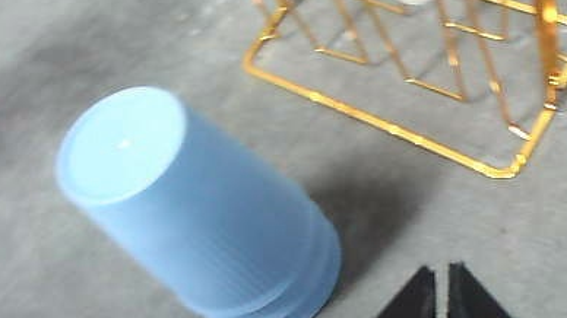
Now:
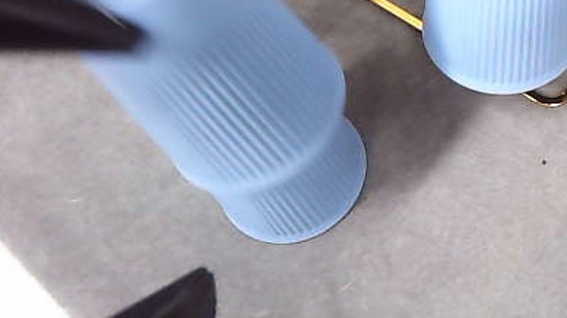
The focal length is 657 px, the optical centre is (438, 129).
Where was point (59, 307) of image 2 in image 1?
out of view
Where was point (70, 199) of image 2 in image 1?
out of view
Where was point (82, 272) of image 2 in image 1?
out of view
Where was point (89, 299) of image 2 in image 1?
out of view
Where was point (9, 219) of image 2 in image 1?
out of view
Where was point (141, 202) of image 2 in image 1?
out of view
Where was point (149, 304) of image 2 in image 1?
on the gripper
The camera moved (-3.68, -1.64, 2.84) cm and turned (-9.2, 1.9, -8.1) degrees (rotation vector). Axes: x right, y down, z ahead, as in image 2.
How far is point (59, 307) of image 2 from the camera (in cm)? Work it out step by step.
Match in image 1: out of view, so can't triangulate
Depth ≈ 34.7 cm
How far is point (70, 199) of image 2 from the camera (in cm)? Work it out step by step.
Match in image 1: out of view, so can't triangulate
Depth ≈ 37.4 cm
